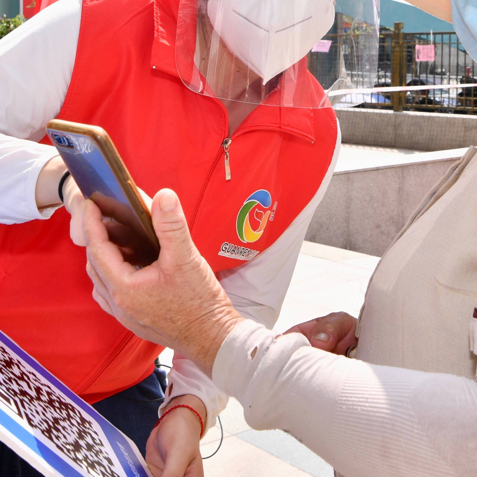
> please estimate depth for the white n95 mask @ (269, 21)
1258 mm
